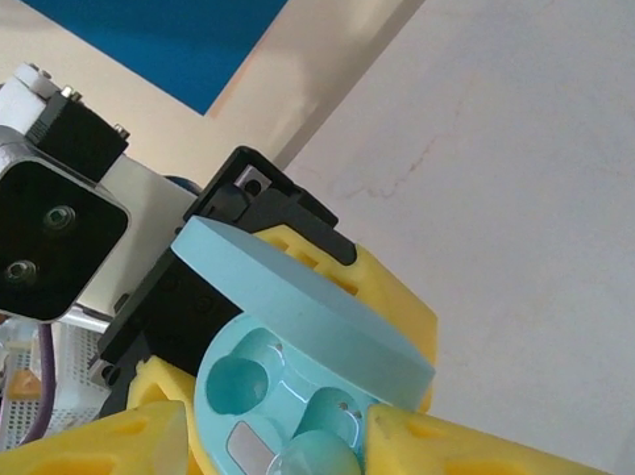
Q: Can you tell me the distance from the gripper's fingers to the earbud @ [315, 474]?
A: roughly 11 millimeters
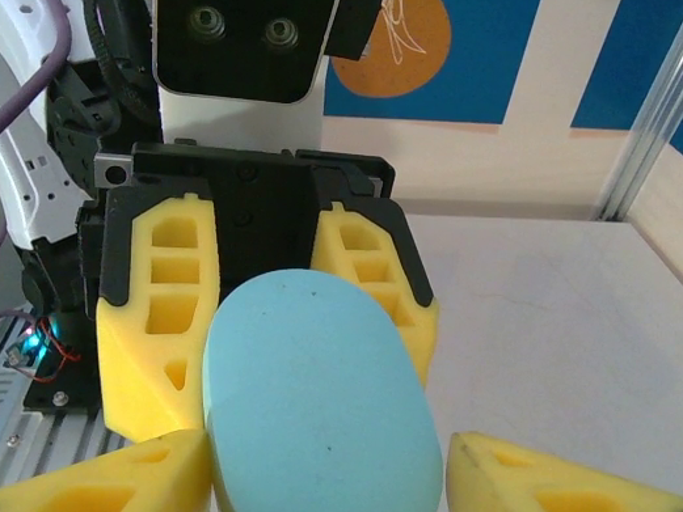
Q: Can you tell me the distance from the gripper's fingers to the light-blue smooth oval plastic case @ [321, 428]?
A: roughly 10 millimeters
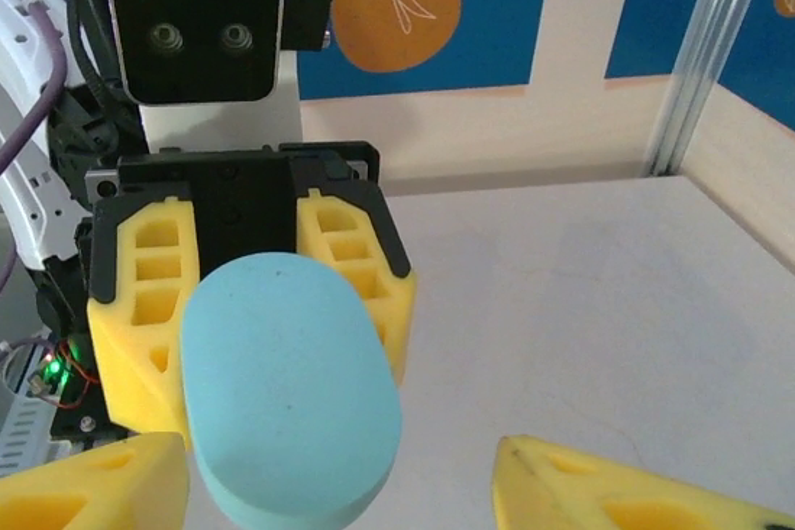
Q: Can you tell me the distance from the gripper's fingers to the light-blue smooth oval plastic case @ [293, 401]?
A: roughly 13 millimeters
